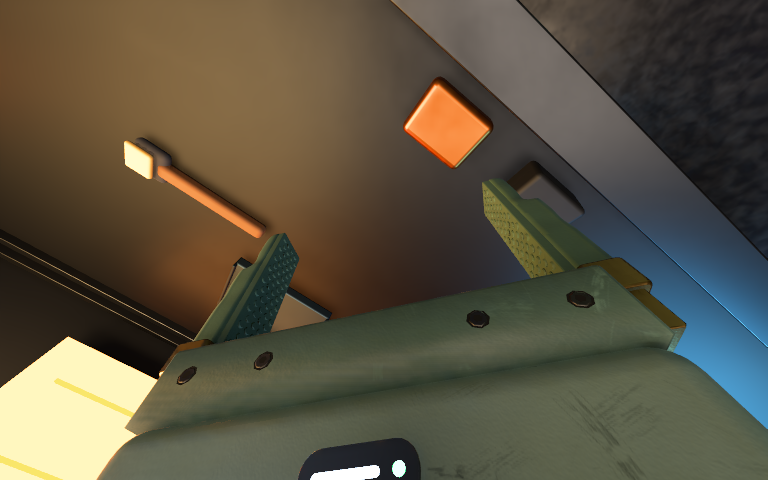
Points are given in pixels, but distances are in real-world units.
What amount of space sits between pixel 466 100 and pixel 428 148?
0.060m

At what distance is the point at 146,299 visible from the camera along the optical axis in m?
0.765

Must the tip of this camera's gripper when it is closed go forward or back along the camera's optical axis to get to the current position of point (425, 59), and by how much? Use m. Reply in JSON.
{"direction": "forward", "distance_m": 0.129}

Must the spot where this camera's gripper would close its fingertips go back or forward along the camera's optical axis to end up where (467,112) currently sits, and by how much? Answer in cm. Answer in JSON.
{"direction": "forward", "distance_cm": 12.3}

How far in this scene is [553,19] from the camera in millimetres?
856

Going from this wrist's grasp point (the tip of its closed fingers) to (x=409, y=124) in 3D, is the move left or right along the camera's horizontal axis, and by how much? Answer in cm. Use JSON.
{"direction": "right", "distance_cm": 2.8}

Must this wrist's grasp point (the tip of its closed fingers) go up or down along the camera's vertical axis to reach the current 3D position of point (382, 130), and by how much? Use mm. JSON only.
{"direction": "up", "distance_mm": 127}

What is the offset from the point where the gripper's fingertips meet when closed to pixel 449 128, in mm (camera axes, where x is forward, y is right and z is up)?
(136, 70, 110)

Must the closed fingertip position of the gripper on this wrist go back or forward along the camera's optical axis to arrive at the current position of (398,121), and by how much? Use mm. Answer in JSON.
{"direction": "forward", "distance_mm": 172}

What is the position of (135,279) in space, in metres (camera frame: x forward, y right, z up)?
(0.711, -0.655, -0.104)

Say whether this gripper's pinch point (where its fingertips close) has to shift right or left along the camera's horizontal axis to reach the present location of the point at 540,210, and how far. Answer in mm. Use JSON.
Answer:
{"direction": "right", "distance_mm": 61}

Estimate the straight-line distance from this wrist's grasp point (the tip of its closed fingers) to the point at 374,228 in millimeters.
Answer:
276

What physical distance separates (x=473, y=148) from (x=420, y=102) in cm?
7.5

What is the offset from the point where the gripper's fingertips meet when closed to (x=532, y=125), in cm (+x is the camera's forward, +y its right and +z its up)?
(11.6, 14.8, 10.5)

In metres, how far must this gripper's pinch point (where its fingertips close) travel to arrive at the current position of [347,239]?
0.309

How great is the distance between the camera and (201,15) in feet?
1.005

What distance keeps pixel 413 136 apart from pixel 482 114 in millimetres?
74

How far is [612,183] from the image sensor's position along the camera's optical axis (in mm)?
283

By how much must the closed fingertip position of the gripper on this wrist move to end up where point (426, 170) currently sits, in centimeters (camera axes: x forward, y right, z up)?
(20.0, 5.6, 8.1)

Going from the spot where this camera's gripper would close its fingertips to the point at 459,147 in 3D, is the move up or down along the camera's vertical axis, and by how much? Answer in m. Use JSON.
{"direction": "up", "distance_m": 0.092}
